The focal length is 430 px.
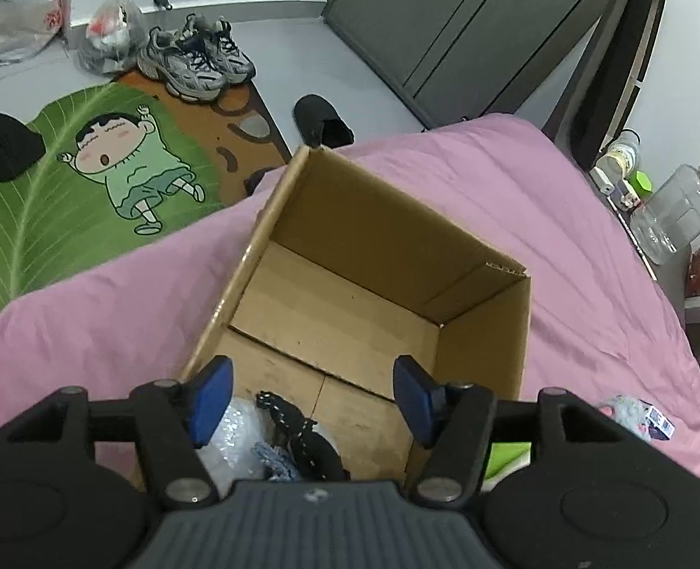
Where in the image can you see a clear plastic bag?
(233, 431)

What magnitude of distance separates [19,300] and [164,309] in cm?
9.7

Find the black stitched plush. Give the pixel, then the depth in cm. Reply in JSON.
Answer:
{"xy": [302, 440], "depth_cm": 19.7}

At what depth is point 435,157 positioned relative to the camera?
1.378ft

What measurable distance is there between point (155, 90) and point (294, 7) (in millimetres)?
663

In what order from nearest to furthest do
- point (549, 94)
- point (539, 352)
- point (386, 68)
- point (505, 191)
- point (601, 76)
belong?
1. point (539, 352)
2. point (505, 191)
3. point (601, 76)
4. point (549, 94)
5. point (386, 68)

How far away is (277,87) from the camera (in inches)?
42.38

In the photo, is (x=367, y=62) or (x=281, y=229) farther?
(x=367, y=62)

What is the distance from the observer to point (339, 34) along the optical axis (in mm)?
1340

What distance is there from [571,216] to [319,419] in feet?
1.36

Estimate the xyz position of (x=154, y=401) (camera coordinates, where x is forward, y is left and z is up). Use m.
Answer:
(0.089, 0.044, -0.027)

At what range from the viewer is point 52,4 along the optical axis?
0.67 meters

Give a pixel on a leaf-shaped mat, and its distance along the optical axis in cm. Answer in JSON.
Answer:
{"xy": [48, 200], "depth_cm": 65.6}

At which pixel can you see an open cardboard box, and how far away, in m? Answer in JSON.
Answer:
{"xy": [486, 333], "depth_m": 0.260}

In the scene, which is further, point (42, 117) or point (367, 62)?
point (367, 62)

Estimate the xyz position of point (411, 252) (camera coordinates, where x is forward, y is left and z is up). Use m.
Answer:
(0.264, -0.038, 0.020)

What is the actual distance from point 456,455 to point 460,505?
1.4 centimetres

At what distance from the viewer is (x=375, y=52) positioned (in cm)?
129.7

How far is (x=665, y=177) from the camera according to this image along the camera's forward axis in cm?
84.1

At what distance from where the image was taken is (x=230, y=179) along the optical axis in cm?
86.8

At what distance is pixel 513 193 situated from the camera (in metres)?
0.44
